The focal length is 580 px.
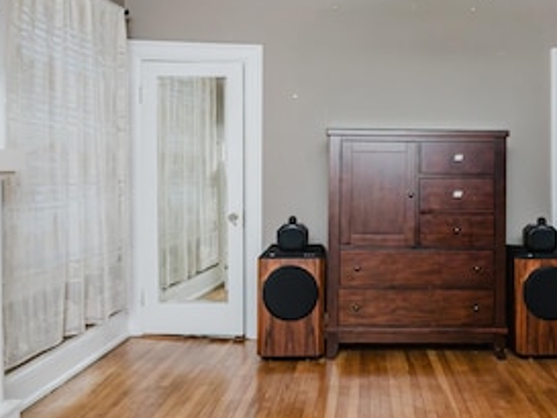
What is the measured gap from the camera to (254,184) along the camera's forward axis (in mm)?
4188

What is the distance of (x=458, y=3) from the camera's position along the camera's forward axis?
13.0 ft

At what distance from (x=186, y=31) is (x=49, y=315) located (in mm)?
2105

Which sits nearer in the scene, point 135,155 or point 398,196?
point 398,196

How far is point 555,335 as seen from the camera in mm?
3478

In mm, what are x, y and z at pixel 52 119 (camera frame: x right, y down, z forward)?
(-1148, -475, 3274)

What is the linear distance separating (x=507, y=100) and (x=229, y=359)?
261 cm

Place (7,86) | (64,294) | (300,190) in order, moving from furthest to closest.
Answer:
(300,190) > (64,294) > (7,86)

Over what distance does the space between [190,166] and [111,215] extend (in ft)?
2.17

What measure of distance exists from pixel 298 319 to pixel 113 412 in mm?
1160

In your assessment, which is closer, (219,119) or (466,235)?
(466,235)

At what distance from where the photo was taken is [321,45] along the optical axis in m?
4.10

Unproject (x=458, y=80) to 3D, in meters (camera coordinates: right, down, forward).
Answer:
(1.30, -0.93, 3.97)

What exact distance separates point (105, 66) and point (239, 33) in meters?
0.93

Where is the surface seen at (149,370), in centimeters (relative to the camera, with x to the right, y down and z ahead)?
(-73, 96, 367)

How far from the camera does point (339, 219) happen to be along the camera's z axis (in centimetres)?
365

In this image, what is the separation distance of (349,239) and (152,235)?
150cm

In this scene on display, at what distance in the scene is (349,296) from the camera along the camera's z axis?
3.68 metres

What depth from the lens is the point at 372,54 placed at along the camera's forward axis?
4054mm

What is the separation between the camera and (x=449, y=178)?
140 inches

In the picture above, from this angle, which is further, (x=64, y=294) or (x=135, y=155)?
(x=135, y=155)

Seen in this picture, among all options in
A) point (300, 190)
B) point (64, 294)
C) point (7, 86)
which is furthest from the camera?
point (300, 190)

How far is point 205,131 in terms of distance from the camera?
429 centimetres
